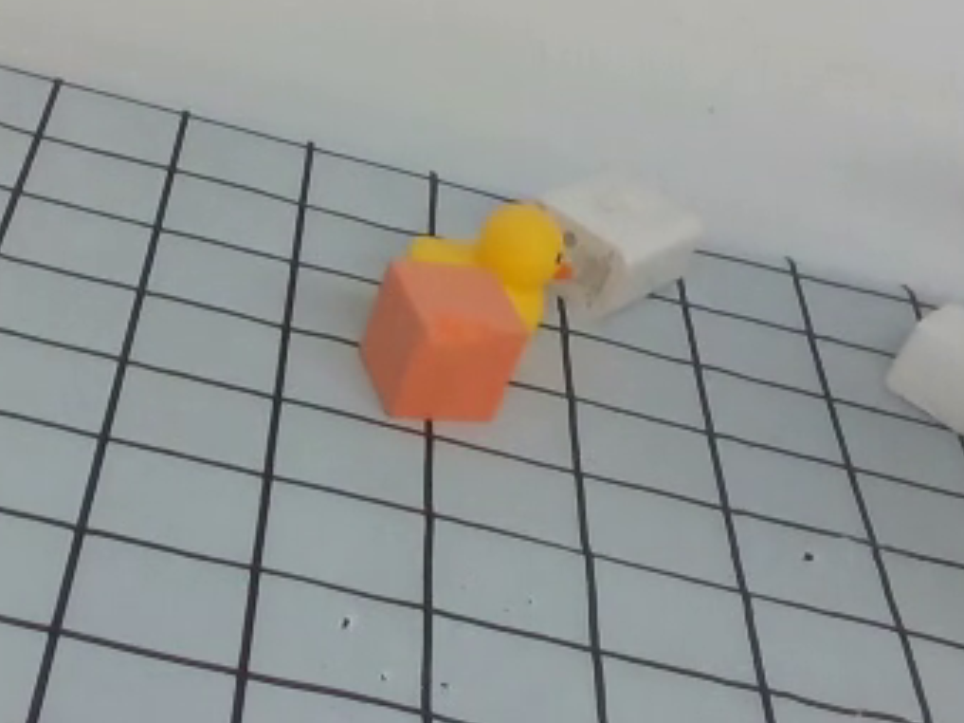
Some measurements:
**Question:** Looking at the gripper camera image, is the orange block seen at x=442, y=331 narrower than 9 cm?
**Answer:** Yep.

**Question:** In the camera's frame, what displacement brings the yellow duck seen at x=518, y=246 to where the orange block seen at x=442, y=331 is? Give left/right, up/down and forward/back.
**Answer:** Left by 3.2 cm, then down by 3.6 cm, then back by 5.8 cm.

